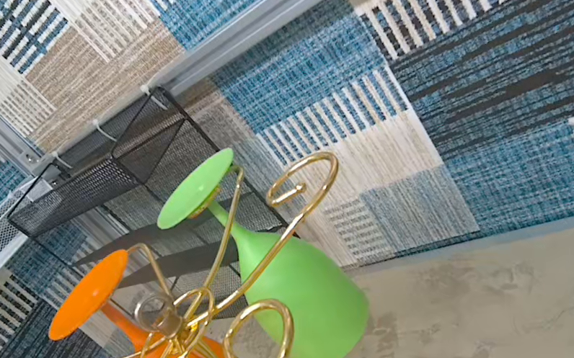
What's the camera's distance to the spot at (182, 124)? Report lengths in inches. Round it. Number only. 25
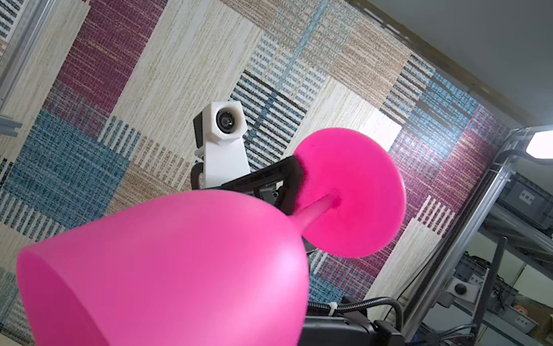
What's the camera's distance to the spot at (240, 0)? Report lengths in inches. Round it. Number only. 29
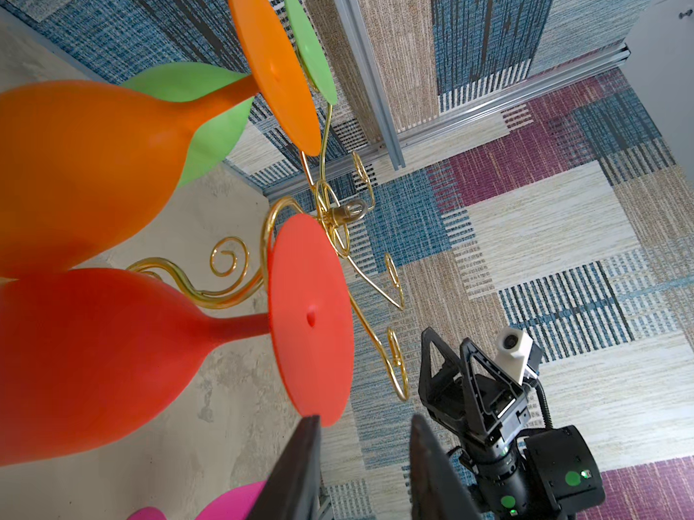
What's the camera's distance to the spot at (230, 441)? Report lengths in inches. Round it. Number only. 21
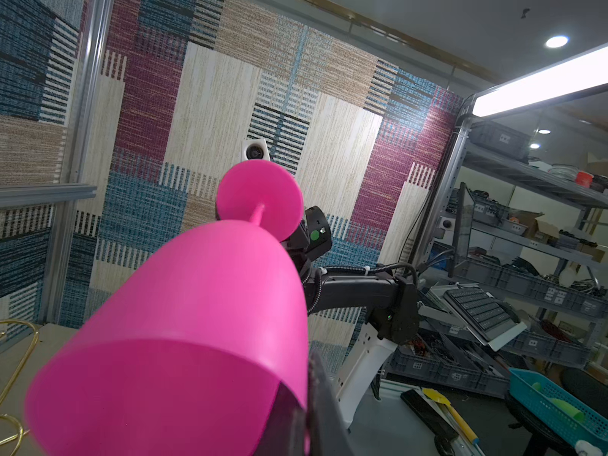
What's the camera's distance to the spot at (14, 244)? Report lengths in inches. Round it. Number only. 24
